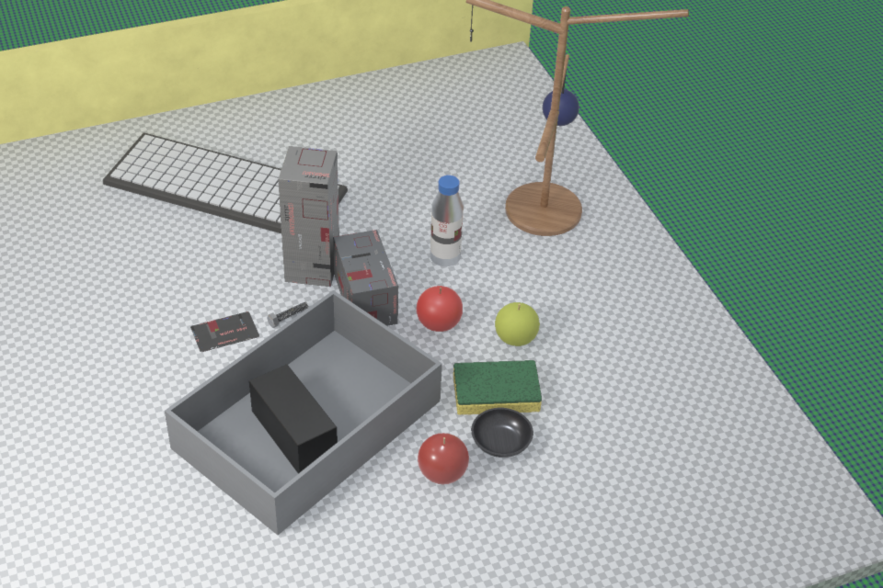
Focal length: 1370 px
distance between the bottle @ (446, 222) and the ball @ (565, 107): 1 foot
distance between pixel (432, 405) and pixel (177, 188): 2 feet
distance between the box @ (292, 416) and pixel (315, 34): 3 feet
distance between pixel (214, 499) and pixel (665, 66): 8 feet
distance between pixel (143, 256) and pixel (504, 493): 2 feet
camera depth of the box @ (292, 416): 6 feet
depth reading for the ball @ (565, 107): 7 feet
